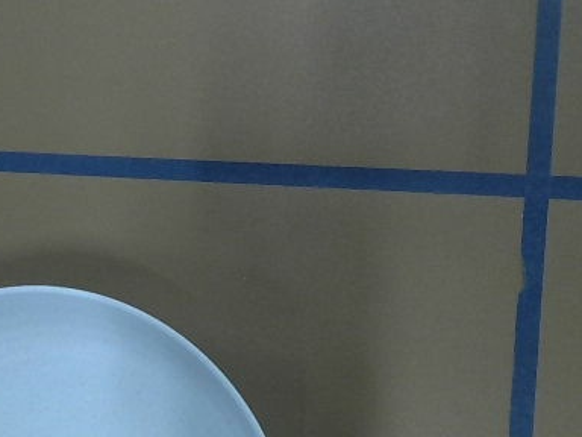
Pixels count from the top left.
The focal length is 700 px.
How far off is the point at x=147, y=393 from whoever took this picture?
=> around 13 in
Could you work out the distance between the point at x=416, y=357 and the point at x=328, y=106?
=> around 5 in
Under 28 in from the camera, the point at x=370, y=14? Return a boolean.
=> true
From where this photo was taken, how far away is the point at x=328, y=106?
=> around 13 in
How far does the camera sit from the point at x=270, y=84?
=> around 13 in
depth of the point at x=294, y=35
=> around 13 in
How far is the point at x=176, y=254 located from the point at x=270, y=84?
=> around 4 in
